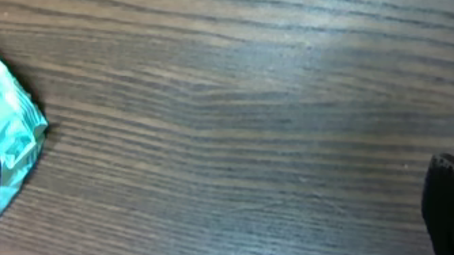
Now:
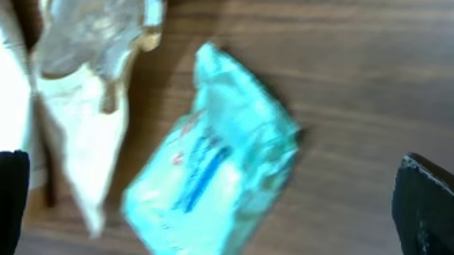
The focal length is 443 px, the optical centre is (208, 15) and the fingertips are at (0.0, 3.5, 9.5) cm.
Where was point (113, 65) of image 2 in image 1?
out of view
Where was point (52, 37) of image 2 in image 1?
out of view
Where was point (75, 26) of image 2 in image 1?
out of view
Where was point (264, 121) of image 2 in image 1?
[12, 113]
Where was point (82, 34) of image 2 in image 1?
out of view
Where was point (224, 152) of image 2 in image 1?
out of view
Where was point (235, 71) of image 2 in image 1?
out of view
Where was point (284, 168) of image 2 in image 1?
[26, 162]
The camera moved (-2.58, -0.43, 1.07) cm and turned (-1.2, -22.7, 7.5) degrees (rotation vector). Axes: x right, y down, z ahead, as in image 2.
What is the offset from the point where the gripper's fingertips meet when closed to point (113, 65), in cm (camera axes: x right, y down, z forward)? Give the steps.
Same point in image 1: out of view, so can't triangulate
Depth ≈ 25.4 cm
Right of the camera = (x - centre x) · depth / focal length = (113 - 208) · 25.4 / 443 = -5.4 cm
Down from the camera = (y - centre y) · depth / focal length = (65 - 15) · 25.4 / 443 = 2.9 cm
From the fingertips = (right, down, depth) - fingertips = (-5.4, 2.9, 25.4) - (0.0, 3.5, 9.5) = (-5.4, -0.6, 15.9) cm
If I closed now, would that point be between the fingertips? no
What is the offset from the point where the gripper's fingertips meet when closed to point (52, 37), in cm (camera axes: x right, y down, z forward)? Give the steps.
Same point in image 1: out of view, so can't triangulate
Depth ≈ 30.2 cm
Right of the camera = (x - centre x) · depth / focal length = (52 - 208) · 30.2 / 443 = -10.6 cm
Down from the camera = (y - centre y) · depth / focal length = (37 - 15) · 30.2 / 443 = 1.5 cm
From the fingertips = (right, down, depth) - fingertips = (-10.6, 1.5, 30.2) - (0.0, 3.5, 9.5) = (-10.6, -2.0, 20.7) cm
If I closed now, would that point be between the fingertips? no
